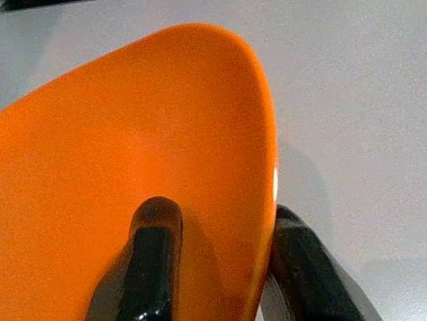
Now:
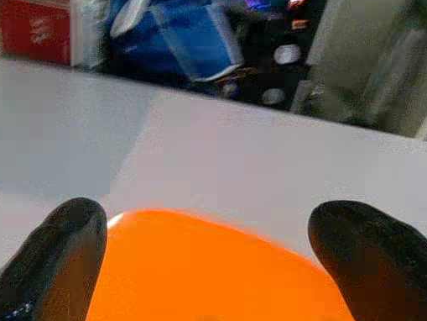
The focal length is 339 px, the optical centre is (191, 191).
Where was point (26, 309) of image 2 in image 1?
on the gripper
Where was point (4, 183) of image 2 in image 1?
out of view
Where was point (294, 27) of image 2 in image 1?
out of view
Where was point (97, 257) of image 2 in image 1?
on the gripper
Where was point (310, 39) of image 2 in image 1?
out of view
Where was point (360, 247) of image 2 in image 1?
on the gripper
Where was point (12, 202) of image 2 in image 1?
out of view
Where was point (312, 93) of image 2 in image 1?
out of view
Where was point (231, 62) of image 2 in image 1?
out of view
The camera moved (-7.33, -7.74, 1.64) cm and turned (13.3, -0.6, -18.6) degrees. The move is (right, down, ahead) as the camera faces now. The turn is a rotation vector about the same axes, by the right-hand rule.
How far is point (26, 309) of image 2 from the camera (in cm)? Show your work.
Same point in image 1: it moves with the camera, so can't triangulate
Depth ~ 5.7 cm
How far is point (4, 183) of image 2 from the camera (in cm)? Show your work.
Same point in image 1: out of view, so can't triangulate
Depth ~ 29.4 cm
